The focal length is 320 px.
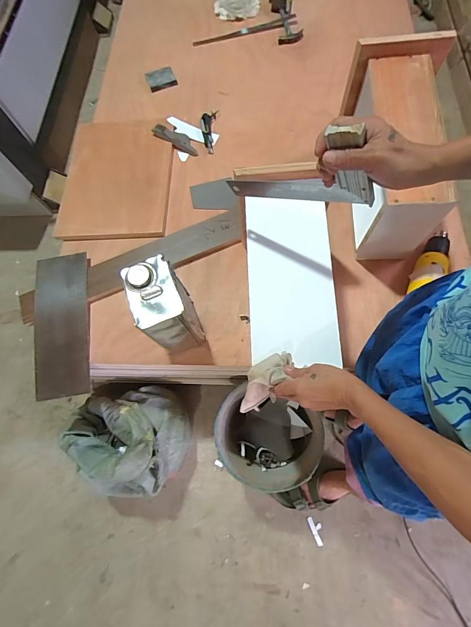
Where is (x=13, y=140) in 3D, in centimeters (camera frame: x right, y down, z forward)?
(-92.7, -72.3, 133.1)

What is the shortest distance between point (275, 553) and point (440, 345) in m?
1.053

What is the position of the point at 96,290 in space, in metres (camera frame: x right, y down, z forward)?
(-0.410, -0.067, 0.938)

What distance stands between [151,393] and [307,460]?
0.565 metres

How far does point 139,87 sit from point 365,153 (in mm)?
1355

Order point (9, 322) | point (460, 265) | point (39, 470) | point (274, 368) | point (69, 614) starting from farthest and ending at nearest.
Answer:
point (9, 322) > point (39, 470) > point (69, 614) > point (460, 265) > point (274, 368)

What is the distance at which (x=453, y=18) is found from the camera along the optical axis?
5.492 ft

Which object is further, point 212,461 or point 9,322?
point 9,322

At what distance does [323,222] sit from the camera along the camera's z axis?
63.1cm

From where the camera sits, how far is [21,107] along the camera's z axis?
1358 millimetres

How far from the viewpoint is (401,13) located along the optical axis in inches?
49.38

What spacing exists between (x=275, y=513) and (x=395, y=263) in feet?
2.959

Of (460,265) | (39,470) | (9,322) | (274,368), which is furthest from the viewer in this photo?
(9,322)

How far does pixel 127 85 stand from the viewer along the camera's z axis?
1.317 m

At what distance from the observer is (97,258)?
97.7 centimetres

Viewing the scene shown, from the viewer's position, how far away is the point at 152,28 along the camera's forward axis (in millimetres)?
1304

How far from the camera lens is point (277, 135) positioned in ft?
3.642

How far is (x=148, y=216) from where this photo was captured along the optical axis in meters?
1.012

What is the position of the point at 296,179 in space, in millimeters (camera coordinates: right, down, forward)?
(125, -277, 657)

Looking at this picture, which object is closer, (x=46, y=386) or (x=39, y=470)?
(x=46, y=386)

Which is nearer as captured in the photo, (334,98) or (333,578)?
(333,578)

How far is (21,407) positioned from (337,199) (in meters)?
1.381

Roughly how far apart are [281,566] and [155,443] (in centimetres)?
57.8
